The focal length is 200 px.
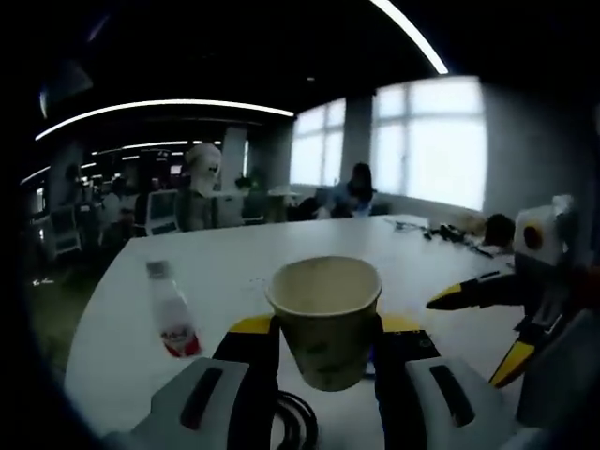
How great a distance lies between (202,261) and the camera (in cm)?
53.9

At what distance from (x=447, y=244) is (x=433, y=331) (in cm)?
79.3

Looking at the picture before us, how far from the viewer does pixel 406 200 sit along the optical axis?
2488mm

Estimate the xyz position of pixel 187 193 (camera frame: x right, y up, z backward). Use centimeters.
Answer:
(-160.9, 45.3, -198.3)

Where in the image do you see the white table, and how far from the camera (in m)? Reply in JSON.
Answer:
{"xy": [234, 253], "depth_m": 0.628}

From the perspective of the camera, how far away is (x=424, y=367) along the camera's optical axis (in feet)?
0.169

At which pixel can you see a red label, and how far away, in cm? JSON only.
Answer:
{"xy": [179, 340], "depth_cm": 14.3}

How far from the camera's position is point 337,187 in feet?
6.964

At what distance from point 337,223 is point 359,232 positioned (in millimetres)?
198

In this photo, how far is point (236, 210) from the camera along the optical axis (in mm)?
2818

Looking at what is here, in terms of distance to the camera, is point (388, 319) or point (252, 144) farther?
point (252, 144)

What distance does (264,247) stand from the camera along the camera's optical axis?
0.717 metres

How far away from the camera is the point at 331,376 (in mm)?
98

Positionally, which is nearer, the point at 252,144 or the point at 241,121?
the point at 241,121

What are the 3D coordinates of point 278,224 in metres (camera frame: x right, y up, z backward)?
(-0.226, 0.036, -1.075)

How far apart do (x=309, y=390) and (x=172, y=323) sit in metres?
0.182

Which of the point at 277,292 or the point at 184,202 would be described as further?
the point at 184,202

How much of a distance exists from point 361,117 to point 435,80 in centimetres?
142.4

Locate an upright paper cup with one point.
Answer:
(325, 314)

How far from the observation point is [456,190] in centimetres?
193.8
